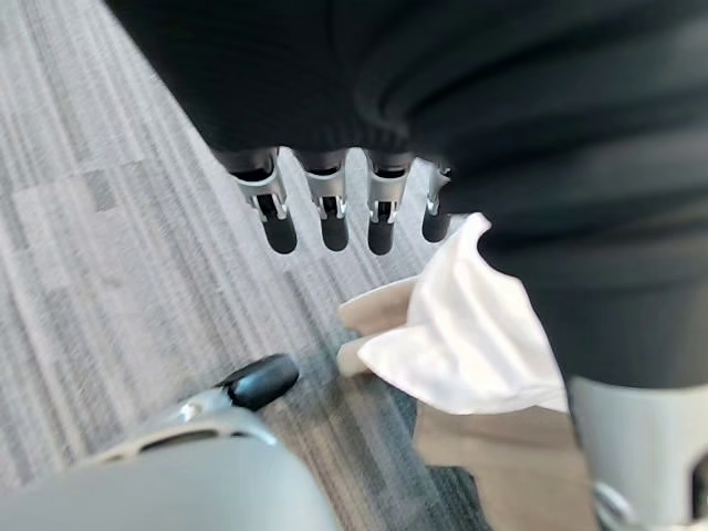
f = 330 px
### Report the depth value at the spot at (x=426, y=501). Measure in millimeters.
534 millimeters

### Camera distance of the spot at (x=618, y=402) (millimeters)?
67 millimeters

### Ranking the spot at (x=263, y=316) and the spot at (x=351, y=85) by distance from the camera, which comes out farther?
the spot at (x=263, y=316)

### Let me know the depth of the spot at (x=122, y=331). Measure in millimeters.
473 millimeters

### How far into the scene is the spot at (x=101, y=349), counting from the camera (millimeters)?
461 millimeters

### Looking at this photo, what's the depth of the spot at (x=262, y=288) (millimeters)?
542 millimeters

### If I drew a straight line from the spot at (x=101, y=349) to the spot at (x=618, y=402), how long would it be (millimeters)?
574 millimeters

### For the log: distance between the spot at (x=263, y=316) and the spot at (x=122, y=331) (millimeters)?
191 millimeters

